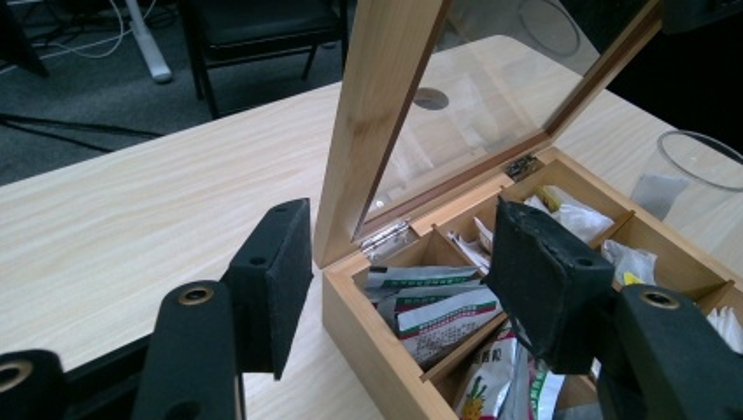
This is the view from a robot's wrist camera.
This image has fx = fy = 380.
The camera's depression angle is 49°.
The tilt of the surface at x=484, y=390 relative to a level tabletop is 63°.
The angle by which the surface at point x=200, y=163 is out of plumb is 90°.
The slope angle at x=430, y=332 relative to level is 71°.
